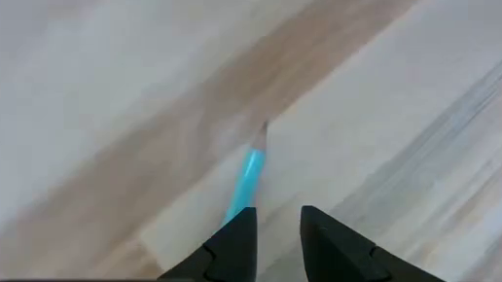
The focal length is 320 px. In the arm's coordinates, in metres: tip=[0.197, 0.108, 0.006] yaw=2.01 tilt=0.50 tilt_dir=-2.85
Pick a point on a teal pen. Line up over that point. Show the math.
Teal pen: at (246, 185)
Going straight down, the gripper lands at: (273, 221)
Gap right in the picture ~ -0.012 m
Gap up in the picture ~ 0.015 m
Picture right, in the arm's axes = (cos(yaw), sin(yaw)) = (cos(2.01), sin(2.01)) = (-0.425, 0.905)
Picture up, in the arm's axes = (-sin(yaw), cos(yaw)) = (-0.905, -0.425)
Move = gap right * picture right + gap up * picture up = -0.012 * (-0.425, 0.905) + 0.015 * (-0.905, -0.425) = (-0.008, -0.017) m
Goal = tip + move = (0.197, 0.108) + (-0.008, -0.017) = (0.189, 0.091) m
Distance to move = sqrt((-0.008)**2 + (-0.017)**2) = 0.019 m
Lined up before the move (within 0.02 m)? 0.019 < 0.02, so yes
